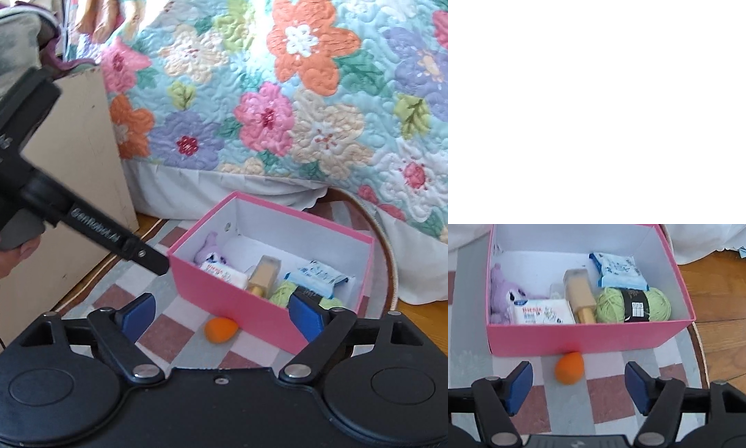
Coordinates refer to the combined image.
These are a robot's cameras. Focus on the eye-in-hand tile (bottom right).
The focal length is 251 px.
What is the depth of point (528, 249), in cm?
45.6
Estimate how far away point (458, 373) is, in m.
0.325
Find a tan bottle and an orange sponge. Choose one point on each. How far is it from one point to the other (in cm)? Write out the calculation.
Tan bottle: pixel (580, 295), depth: about 36.3 cm
Orange sponge: pixel (569, 367), depth: about 33.9 cm
Offset in the image plane: about 10.1 cm
Depth offset = 36.3 - 33.9 = 2.4 cm
Distance = sqrt(offset in the image plane^2 + depth offset^2) = sqrt(10.1^2 + 2.4^2) = 10.4 cm
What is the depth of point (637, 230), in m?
0.448
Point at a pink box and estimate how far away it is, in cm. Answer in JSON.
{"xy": [590, 336], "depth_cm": 32.3}
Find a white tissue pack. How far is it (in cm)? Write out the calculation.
Location: (543, 312)
Opposite edges: (509, 311), (572, 311)
Span in pixels = 572 - 509 = 63 px
Actual span: about 8.9 cm
Distance = focal length * actual span / span in pixels = 251 * 8.9 / 63 = 35.5 cm
